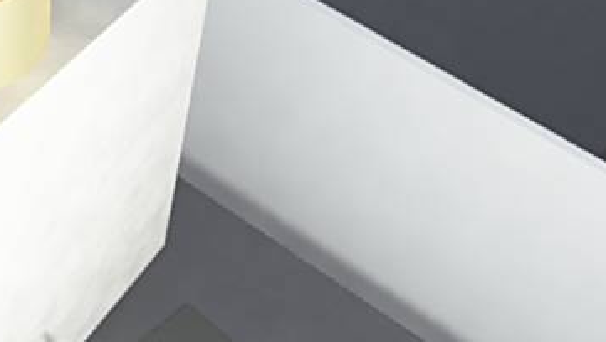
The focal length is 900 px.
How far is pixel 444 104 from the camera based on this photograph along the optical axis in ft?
4.582

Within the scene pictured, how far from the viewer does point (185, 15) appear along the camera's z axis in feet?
3.316

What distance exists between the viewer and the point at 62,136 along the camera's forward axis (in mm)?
861

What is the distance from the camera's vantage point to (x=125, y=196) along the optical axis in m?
1.121
